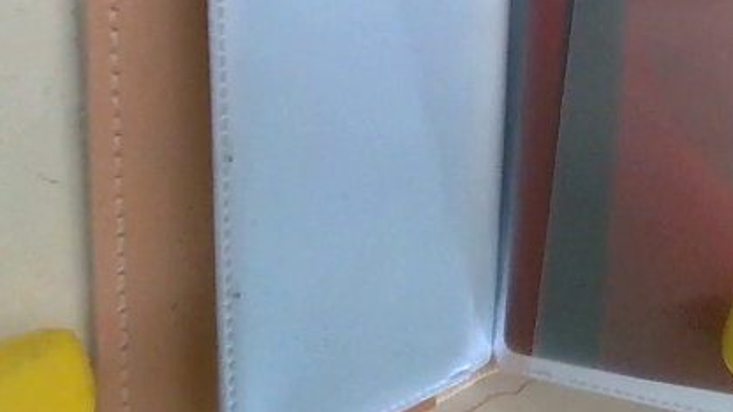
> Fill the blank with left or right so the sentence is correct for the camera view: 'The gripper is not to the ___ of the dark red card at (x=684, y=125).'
right
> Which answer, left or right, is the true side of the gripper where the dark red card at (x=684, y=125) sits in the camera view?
right
